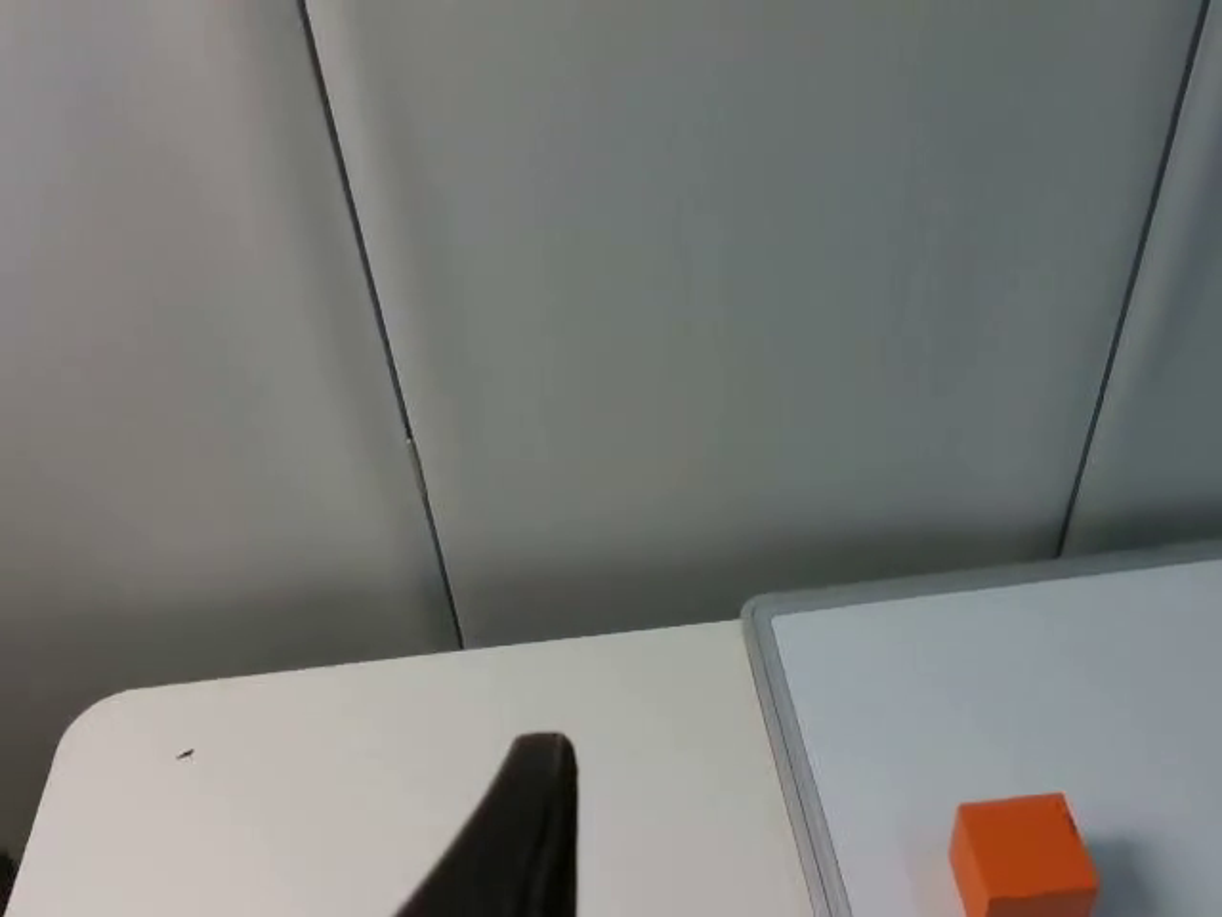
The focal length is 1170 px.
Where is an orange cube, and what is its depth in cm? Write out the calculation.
Pixel: (1026, 858)
Edges: (949, 854), (1089, 854)
Size in pixels = 1089 - 949 = 140 px
Actual size: about 6.4 cm
Distance from the camera = focal length * actual size / size in pixels = 1170 * 6.4 / 140 = 53.5 cm
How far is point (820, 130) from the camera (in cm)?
55.2
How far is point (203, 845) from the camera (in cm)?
62.8
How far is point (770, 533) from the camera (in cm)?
73.3
